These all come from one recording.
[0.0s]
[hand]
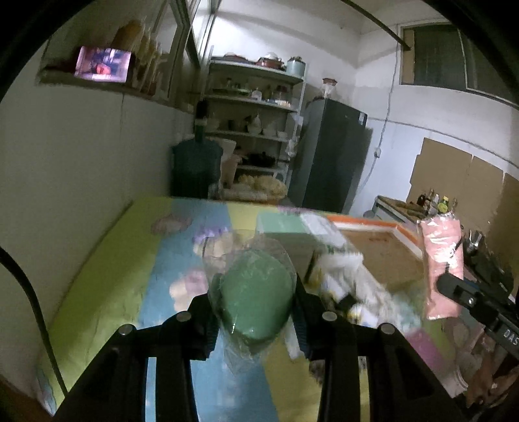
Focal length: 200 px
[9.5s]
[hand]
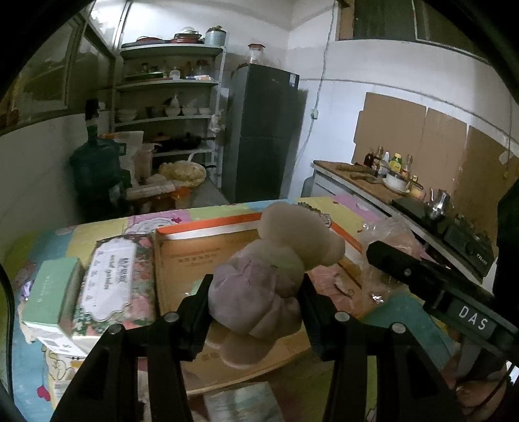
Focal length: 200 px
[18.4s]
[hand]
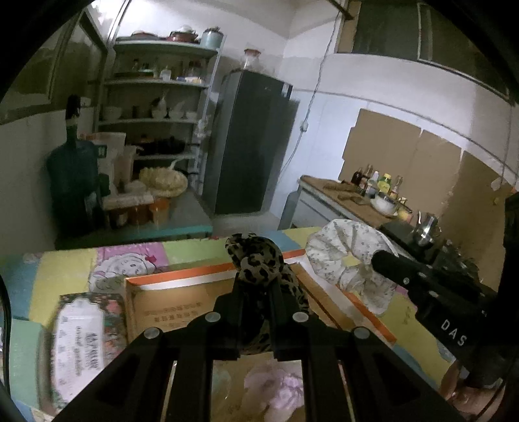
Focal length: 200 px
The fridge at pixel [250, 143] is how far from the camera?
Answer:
180.2cm
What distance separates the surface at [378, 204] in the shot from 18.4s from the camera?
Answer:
99.9cm
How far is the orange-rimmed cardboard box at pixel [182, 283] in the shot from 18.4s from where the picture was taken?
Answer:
24.6cm
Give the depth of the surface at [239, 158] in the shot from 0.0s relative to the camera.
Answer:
147.7cm
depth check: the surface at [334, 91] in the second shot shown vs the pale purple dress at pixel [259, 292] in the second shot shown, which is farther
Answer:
the surface at [334, 91] in the second shot shown
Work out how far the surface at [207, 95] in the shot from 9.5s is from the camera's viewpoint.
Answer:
167.7cm
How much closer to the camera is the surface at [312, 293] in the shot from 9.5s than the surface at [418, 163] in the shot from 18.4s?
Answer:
87.5cm
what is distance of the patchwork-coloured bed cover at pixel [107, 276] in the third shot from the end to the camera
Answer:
21.1cm
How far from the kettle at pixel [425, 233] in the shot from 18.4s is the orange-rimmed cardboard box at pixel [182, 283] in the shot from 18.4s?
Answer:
101.1cm
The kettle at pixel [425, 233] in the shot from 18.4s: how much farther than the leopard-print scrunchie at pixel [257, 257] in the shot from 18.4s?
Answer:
59.0cm
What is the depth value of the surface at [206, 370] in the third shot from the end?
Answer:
14.6cm
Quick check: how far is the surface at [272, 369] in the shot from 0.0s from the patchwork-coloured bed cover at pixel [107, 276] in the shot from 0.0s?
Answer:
23.9cm
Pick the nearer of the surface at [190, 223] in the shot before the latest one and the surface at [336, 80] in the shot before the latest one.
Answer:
the surface at [190, 223] in the shot before the latest one
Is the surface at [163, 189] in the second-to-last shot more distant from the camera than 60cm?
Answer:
yes
